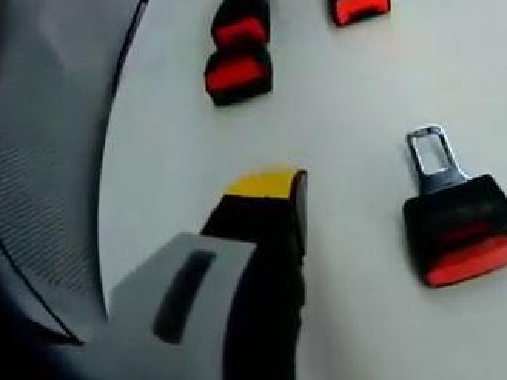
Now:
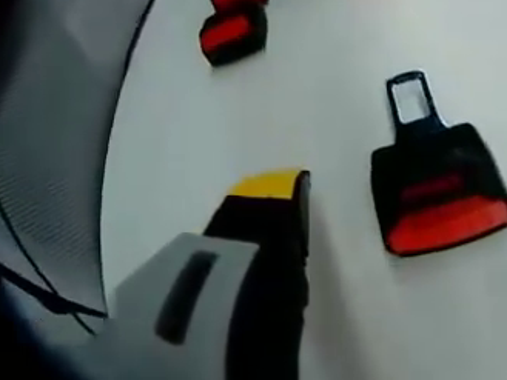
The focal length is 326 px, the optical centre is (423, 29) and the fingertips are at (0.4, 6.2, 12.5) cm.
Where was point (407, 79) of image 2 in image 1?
[426, 133]
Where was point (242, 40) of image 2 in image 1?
[251, 84]
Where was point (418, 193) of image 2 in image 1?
[446, 235]
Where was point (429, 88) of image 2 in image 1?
[446, 142]
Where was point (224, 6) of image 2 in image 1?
[226, 44]
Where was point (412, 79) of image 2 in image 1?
[430, 133]
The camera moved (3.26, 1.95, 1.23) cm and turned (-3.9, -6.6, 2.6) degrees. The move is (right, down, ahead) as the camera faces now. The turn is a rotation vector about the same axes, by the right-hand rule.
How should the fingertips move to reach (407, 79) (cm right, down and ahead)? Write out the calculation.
Same point in image 1: (426, 133)
Lens distortion: small
Without the rotation = (426, 133) rotated by (3.9, 6.6, -2.6) degrees = (468, 109)
Parallax in x = 468 - 407 = 61 px
Pixels from centre = 468 - 423 = 45 px
Depth = (focal length * move right - pixels from centre * move ahead) / parallax = (326 * 3.26 - 45 * 1.23) / 61 = (1062.76 - 55.35) / 61 = 1007.41 / 61 = 16.5 cm
Right of the camera = (x - centre x) * depth / focal length = (407 - 423) * 16.5 / 326 = -0.8 cm
Down from the camera = (y - centre y) * depth / focal length = (79 - 29) * 16.5 / 326 = 2.5 cm
Offset = (right, down, depth) - fingertips = (-0.8, 2.5, 16.5) - (0.4, 6.2, 12.5) = (-1.2, -3.7, 4.0) cm
Is that point where the fingertips would close? no
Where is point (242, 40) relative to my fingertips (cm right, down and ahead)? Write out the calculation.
Same point in image 1: (251, 84)
Lens distortion: noticeable, but triangulation still works here
Without the rotation = (251, 84) rotated by (3.9, 6.6, -2.6) degrees = (300, 66)
Parallax in x = 300 - 242 = 58 px
Pixels from centre = 300 - 423 = -123 px
Depth = (focal length * move right - pixels from centre * move ahead) / parallax = (326 * 3.26 - (-123) * 1.23) / 58 = (1062.76 - (-151.29)) / 58 = 1214.05 / 58 = 20.9 cm
Right of the camera ~ -13.1 cm
Down from the camera ~ 0.8 cm
Offset = (right, down, depth) - fingertips = (-13.1, 0.8, 20.9) - (0.4, 6.2, 12.5) = (-13.5, -5.4, 8.4) cm
Is that point where the fingertips would close? no
